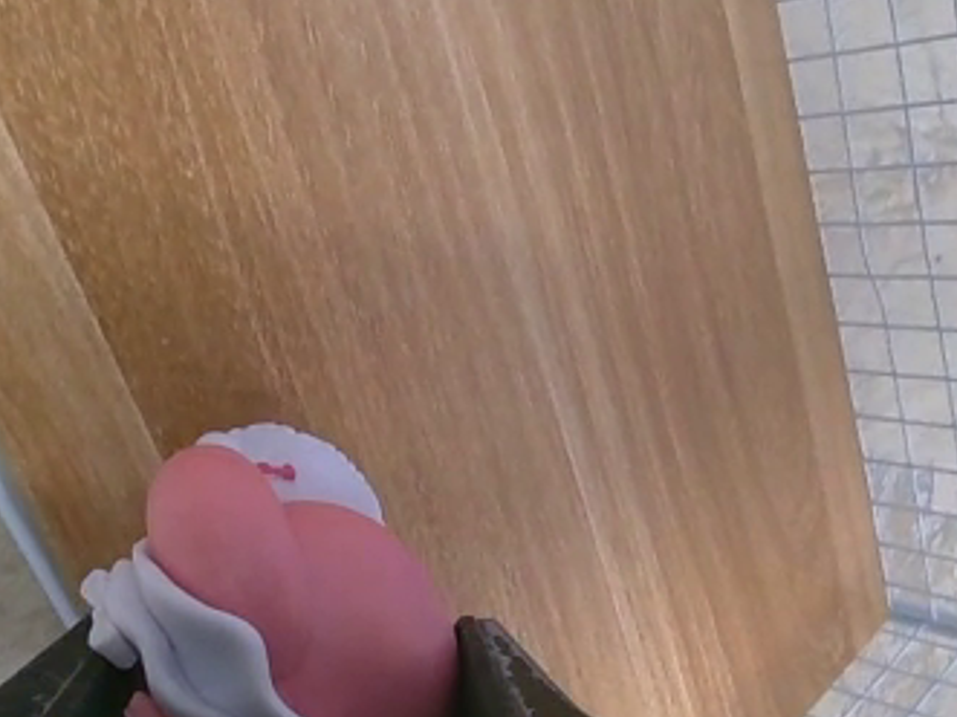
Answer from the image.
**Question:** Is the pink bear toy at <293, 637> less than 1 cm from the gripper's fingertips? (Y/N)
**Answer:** N

